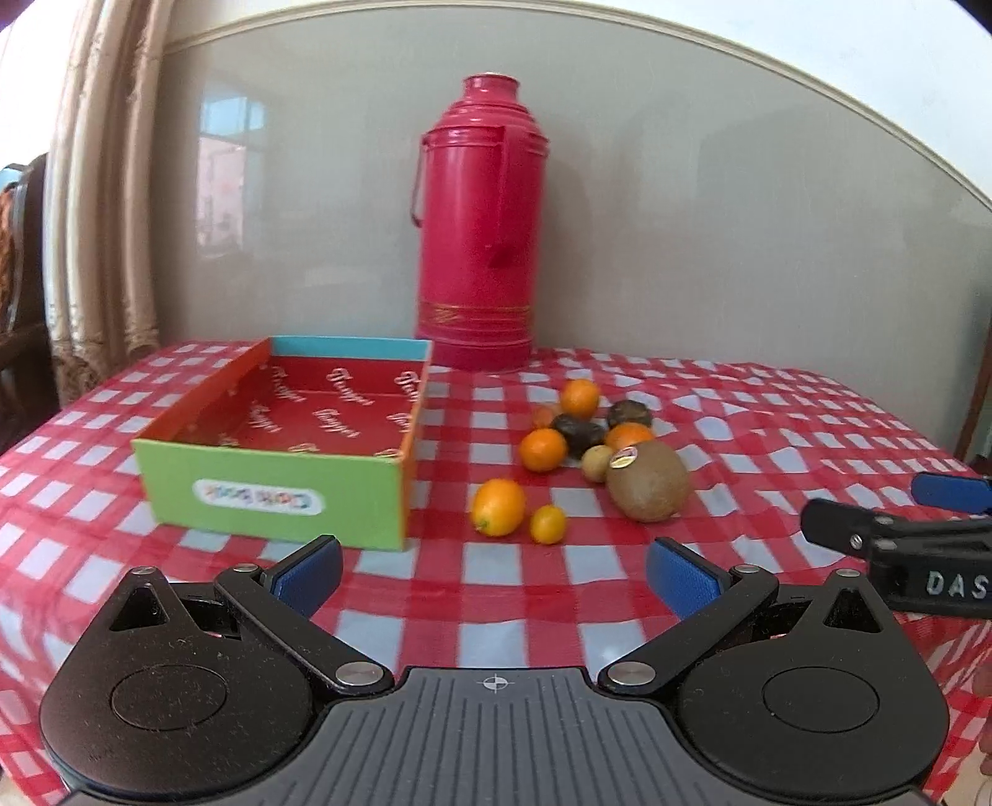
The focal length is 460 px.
**Ignoring the half of the frame that the open box @ (279,496) is missing from, which half remains to look at, left or right?**
left

**Should a gripper that must stay clear of the tall red thermos @ (477,224) avoid moving right from the brown kiwi @ (648,489), as seen by the camera?**
no

**Switching this landscape shot to portrait by rotating it 90 degrees to the right, is the tall red thermos @ (477,224) below or above the brown kiwi @ (648,489)?**
above

**If pixels are streamed from the bottom row upward, does the tall red thermos @ (477,224) arrive before the small kumquat @ (549,524)?**
no

**A rope from the camera is just long enough to reach the tall red thermos @ (477,224). Would it reach the brown kiwi @ (648,489) too?**
yes

